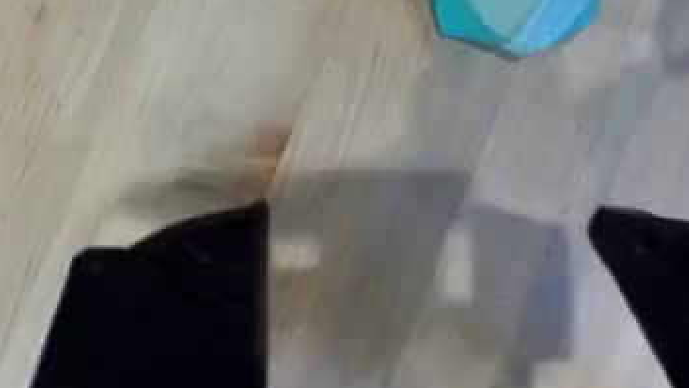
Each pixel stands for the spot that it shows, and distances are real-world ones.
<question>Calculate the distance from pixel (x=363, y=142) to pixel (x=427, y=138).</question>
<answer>Approximately 0.032 meters.</answer>
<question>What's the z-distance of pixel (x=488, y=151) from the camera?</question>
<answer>Approximately 0.365 meters.</answer>
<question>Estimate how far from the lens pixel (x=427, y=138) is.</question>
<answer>Approximately 0.364 meters.</answer>
